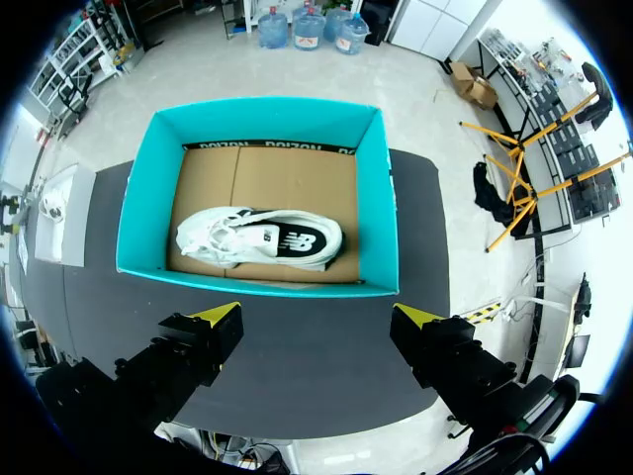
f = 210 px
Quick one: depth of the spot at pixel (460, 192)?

137.5 cm.

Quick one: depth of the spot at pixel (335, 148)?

41.2 cm.

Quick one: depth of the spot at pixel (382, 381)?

36.3 cm.

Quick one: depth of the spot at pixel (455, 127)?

151.1 cm.

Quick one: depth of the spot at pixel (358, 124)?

33.1 cm.

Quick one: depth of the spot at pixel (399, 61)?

159.8 cm.

